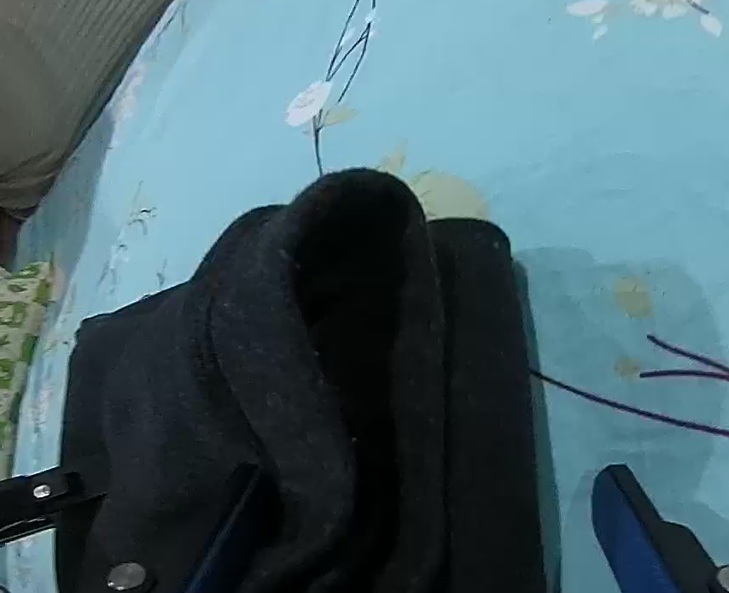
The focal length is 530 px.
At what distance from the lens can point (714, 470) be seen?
0.261ft

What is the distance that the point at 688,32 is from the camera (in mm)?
113

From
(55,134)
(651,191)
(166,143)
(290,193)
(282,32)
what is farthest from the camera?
(55,134)

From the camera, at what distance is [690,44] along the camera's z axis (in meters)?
0.112

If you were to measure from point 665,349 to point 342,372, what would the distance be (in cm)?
6.8

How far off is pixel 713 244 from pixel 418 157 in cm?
9.8

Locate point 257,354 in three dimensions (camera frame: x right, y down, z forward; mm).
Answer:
(-22, 11, 103)

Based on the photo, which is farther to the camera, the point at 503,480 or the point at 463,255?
the point at 463,255

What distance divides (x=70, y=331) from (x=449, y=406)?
0.412 meters

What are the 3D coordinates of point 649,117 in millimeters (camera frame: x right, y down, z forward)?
(71, -48, 115)

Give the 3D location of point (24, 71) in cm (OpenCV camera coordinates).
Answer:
(-36.3, -23.9, 42.9)

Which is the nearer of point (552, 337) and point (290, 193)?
point (552, 337)

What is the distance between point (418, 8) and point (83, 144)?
0.449m

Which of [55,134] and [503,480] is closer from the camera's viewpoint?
[503,480]

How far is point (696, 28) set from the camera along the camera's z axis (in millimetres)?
112

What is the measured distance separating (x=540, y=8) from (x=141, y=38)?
0.412 metres

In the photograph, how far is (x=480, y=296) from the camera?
4.49 inches

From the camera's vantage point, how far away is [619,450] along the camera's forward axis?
96mm

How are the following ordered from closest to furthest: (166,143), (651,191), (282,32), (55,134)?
(651,191), (282,32), (166,143), (55,134)

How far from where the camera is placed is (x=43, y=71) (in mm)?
436

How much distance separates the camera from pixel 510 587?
8.9 centimetres

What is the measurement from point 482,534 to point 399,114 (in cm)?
14.4

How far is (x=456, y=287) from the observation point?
0.379ft
